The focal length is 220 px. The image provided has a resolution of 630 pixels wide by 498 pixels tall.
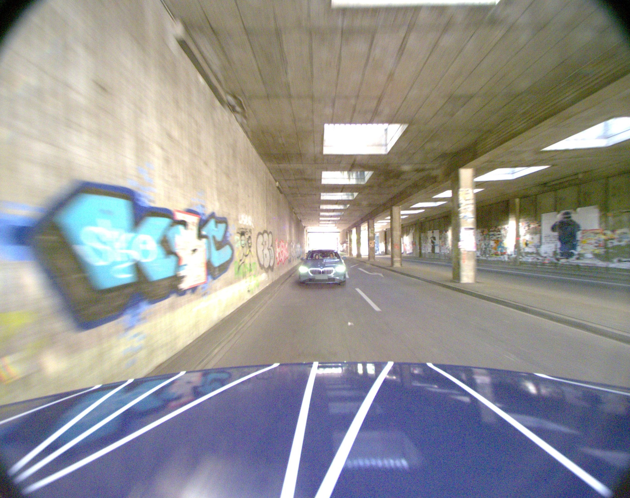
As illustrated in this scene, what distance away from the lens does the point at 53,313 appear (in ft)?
5.79

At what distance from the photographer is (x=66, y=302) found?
1842 millimetres

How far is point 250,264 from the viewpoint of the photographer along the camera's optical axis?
22.4 feet

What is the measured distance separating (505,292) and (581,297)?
5.98 feet

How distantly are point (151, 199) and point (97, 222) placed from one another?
0.78 meters

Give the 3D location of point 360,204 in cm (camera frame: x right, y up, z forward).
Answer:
(341, 356, 1694)

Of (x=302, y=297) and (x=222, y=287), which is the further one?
(x=302, y=297)

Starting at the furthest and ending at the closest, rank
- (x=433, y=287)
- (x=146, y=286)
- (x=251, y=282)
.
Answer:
(x=433, y=287)
(x=251, y=282)
(x=146, y=286)

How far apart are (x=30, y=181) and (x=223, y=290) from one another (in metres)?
3.46

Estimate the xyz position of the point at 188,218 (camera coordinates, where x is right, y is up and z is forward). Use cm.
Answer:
(-209, 53, 361)

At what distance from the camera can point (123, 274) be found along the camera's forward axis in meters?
2.40

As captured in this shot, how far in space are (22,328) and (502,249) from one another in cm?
2135

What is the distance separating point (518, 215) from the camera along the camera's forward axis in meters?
14.7

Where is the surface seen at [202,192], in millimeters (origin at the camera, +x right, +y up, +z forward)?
(-2070, 1075, 4029)

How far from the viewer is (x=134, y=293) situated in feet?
8.23

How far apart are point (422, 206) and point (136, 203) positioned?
66.6 ft

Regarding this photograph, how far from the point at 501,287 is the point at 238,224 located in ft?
30.7

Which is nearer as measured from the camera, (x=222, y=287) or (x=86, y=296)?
(x=86, y=296)

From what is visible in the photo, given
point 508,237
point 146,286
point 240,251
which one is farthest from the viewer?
point 508,237

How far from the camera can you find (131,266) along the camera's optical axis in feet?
8.24

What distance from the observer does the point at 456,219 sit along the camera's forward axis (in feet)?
26.0

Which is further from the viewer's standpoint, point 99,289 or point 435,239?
point 435,239

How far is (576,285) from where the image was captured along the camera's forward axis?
8287mm
